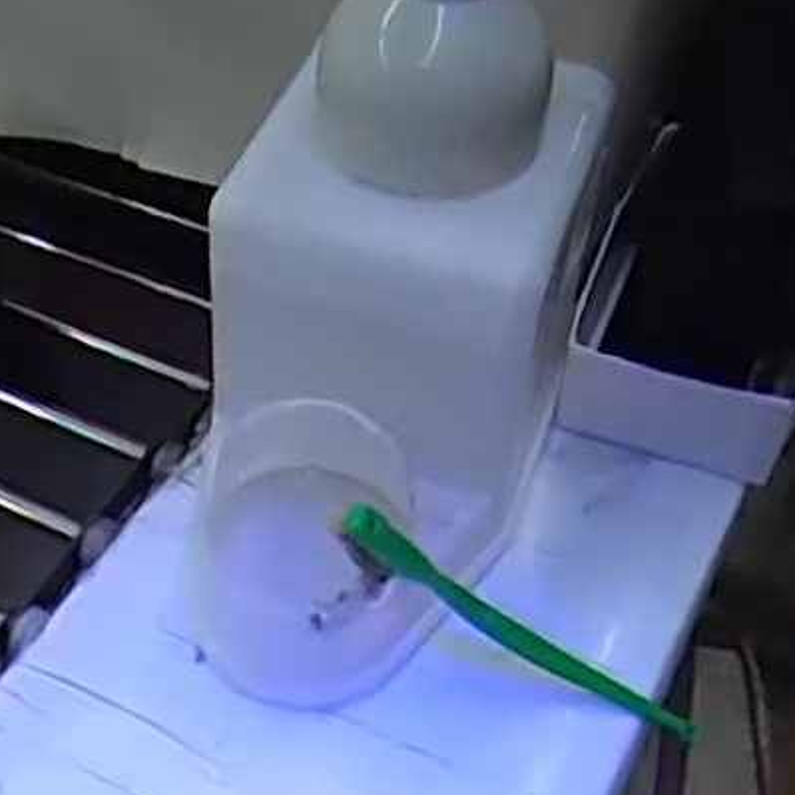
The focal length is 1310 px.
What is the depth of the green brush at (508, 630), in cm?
51.9
